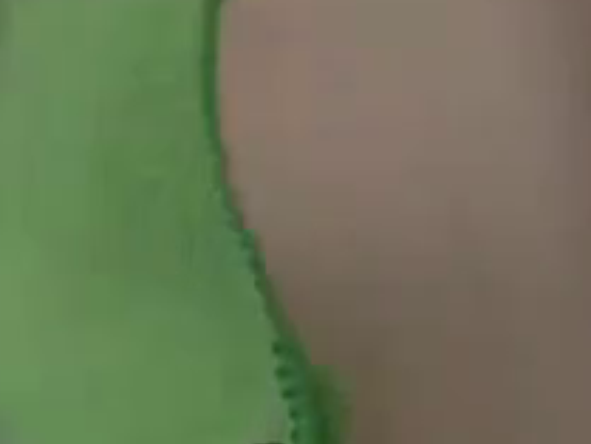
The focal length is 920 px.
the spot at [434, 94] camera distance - 49.7 cm
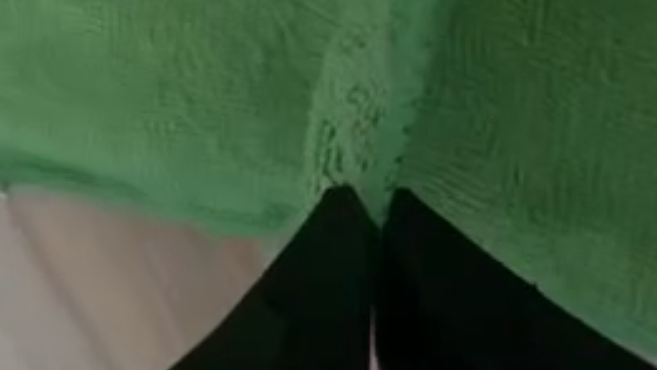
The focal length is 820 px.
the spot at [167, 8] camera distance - 15.8 cm
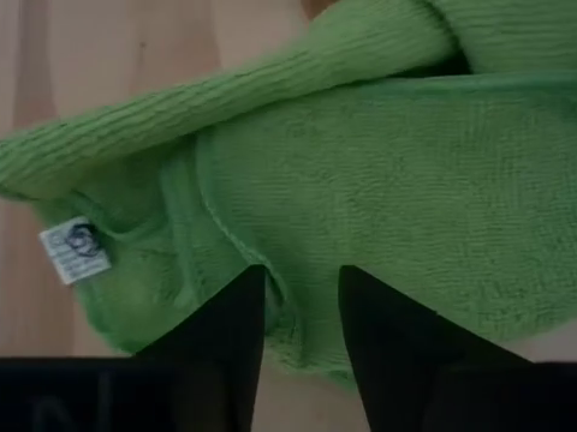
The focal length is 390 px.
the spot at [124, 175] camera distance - 12.3 cm
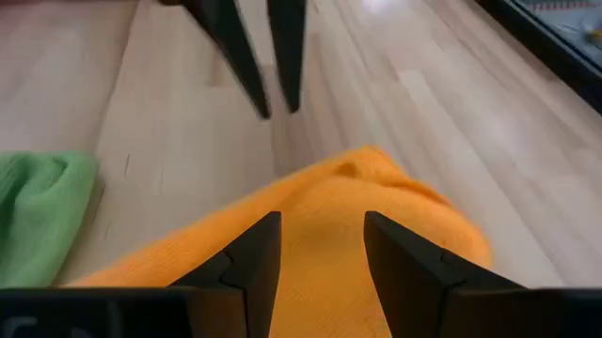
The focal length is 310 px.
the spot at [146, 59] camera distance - 25.6 cm
